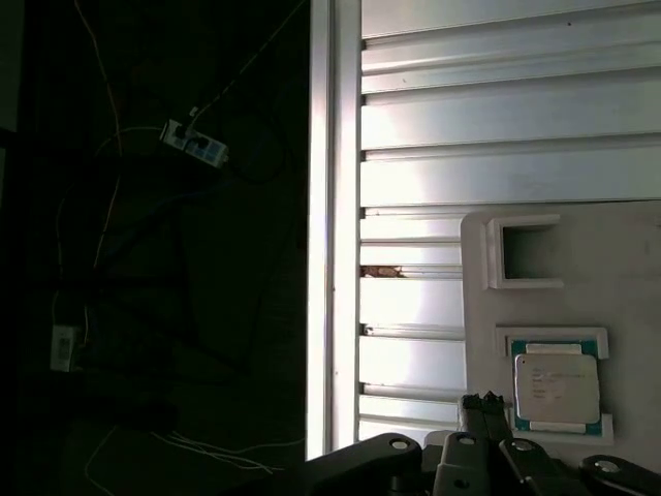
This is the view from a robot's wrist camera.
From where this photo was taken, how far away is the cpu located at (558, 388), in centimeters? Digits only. 22.0
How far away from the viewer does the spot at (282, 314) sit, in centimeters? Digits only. 110.8
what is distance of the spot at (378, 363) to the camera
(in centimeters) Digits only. 26.6
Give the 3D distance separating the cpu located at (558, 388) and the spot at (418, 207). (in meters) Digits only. 0.130
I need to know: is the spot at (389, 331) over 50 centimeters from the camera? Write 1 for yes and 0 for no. 0
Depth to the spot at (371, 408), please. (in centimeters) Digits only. 26.6
